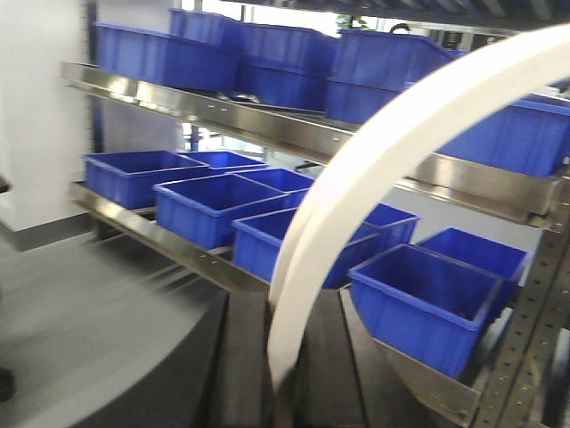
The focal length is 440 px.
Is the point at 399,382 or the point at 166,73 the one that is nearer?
the point at 399,382

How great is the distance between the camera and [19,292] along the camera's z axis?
2.022m

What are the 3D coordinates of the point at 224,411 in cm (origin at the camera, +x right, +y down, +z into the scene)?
(-0.8, 3.6, 7.3)

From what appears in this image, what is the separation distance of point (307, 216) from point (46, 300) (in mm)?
2209

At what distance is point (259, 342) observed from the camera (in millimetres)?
86

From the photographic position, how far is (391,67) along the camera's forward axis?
1131mm

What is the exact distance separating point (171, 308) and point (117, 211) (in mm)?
523

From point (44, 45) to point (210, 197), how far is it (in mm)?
991

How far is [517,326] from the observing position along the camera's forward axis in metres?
0.965

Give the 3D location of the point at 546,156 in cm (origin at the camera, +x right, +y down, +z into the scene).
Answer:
(54.4, -7.6, 88.2)

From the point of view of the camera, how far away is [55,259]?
2282 millimetres

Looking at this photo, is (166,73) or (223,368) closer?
(223,368)

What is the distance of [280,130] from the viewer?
3.613 ft

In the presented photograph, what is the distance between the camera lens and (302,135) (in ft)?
3.520

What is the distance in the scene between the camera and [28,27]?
185.3 cm

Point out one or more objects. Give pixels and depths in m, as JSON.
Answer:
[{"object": "white curved PVC pipe", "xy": [356, 187], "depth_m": 0.078}]

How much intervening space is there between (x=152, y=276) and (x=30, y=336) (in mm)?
602

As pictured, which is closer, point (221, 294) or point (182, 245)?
point (221, 294)
